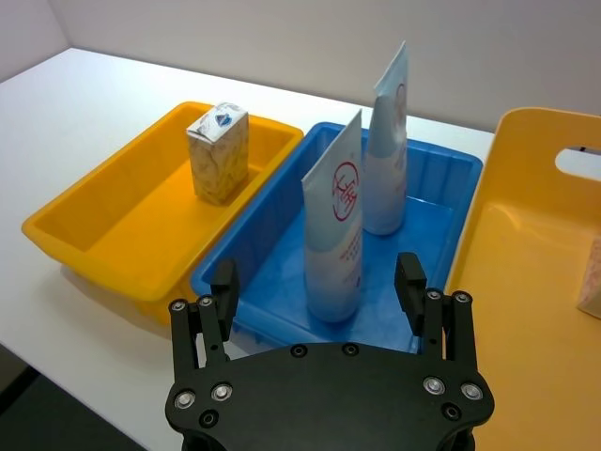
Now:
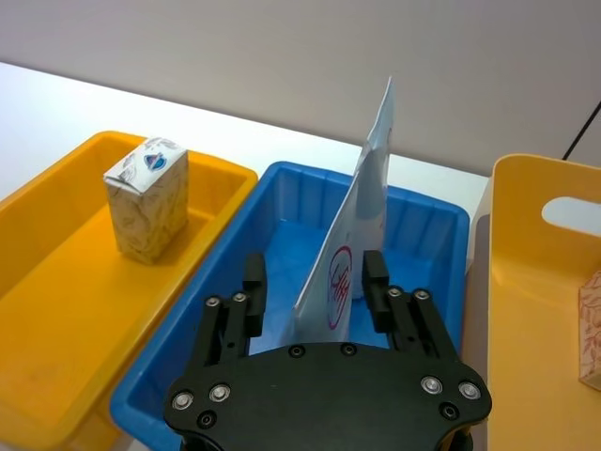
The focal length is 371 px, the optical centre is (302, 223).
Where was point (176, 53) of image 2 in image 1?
[241, 37]
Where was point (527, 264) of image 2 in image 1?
[544, 212]
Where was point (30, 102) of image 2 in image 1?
[128, 85]
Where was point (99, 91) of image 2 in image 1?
[179, 74]
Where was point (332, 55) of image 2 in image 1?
[374, 31]
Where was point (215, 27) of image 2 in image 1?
[273, 12]
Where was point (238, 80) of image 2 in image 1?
[293, 58]
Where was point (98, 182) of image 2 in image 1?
[181, 141]
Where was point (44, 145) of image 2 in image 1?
[139, 118]
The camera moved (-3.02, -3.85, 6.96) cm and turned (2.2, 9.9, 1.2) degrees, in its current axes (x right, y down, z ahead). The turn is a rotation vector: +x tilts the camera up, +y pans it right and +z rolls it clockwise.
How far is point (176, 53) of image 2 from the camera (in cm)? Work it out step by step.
Same point in image 1: (241, 37)
Lens distortion: small
Corrected for the turn = (241, 37) rotated by (-2.2, -9.9, -1.2) degrees = (170, 49)
Disparity in x = 170 - 176 = -6 px, too small to triangulate
Estimated depth ~ 49.0 cm
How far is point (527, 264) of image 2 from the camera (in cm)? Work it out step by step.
Same point in image 1: (544, 212)
Lens distortion: small
Corrected for the turn = (544, 212) rotated by (-2.2, -9.9, -1.2) degrees = (461, 223)
Disparity in x = 461 - 527 = -66 px
Pixels from centre = 461 - 302 = 159 px
Depth = (focal length * move right - pixels from centre * move ahead) / disparity = (371 * (-3.02) - 159 * 6.96) / (-66) = (-1120.42 - 1106.64) / (-66) = -2227.06 / (-66) = 33.7 cm
